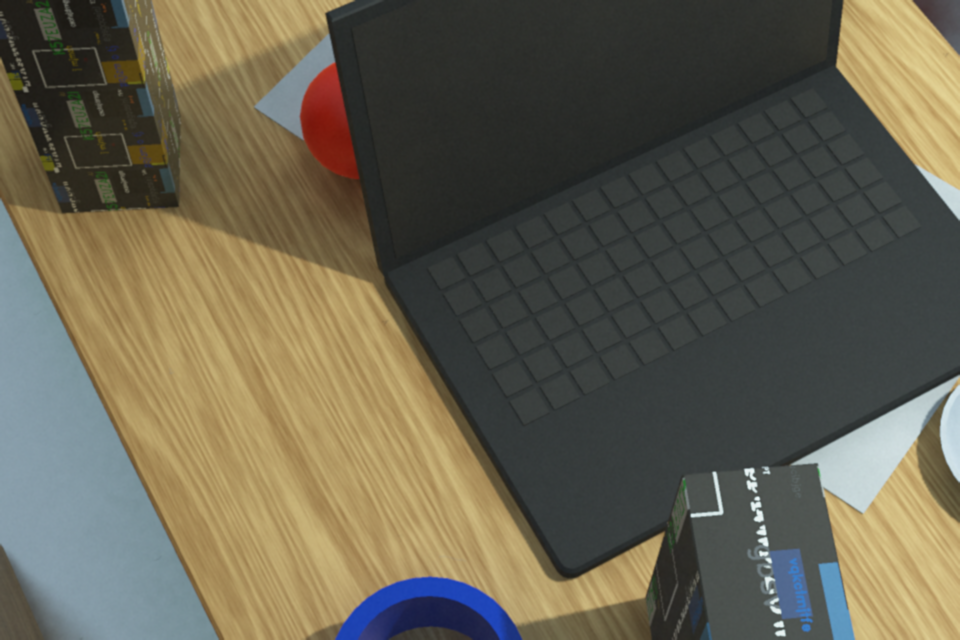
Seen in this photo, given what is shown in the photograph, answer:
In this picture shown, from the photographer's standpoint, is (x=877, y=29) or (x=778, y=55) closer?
(x=778, y=55)

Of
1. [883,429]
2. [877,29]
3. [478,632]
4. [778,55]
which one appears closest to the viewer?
[478,632]

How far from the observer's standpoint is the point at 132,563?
67.58 inches

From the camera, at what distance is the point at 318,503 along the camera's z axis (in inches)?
34.87

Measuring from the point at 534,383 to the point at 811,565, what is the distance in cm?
24.5

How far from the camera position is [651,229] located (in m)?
0.954

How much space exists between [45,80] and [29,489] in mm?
979

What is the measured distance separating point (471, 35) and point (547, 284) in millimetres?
162

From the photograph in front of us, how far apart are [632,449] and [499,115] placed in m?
0.193

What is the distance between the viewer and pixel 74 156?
3.016 ft

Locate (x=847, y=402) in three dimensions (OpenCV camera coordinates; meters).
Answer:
(0.200, 0.045, 0.904)

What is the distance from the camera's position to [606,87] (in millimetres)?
922

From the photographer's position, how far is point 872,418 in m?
0.905

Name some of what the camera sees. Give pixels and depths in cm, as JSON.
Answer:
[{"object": "laptop", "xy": [643, 241], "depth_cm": 95.0}]

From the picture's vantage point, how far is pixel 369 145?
0.862m

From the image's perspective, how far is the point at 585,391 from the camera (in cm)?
90.4

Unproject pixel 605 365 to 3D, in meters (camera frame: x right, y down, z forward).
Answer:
(0.069, 0.025, 0.912)

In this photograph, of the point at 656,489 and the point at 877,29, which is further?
the point at 877,29
